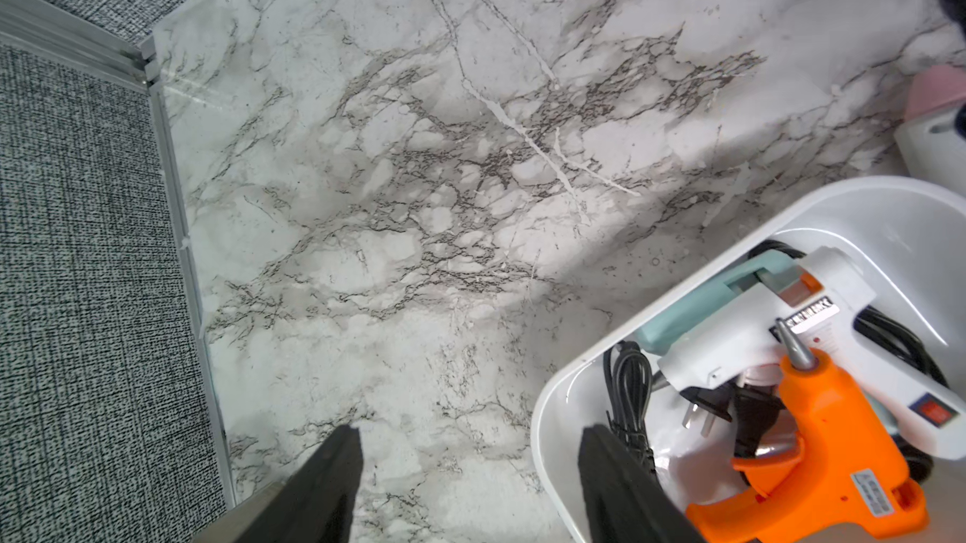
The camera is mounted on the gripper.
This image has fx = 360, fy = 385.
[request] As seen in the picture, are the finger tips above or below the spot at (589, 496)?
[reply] Above
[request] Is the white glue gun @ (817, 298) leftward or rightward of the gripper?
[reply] Right
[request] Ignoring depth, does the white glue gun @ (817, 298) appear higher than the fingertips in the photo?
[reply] Yes
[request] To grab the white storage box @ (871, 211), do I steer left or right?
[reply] Right
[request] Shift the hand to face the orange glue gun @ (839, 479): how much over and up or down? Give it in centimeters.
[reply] Right by 18.2 cm; down by 8.8 cm
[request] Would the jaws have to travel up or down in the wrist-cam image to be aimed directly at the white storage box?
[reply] Up
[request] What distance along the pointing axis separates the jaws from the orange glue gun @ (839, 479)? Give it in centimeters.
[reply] ~4.3 cm
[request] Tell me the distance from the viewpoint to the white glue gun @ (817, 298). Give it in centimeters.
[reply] ~17.4 cm
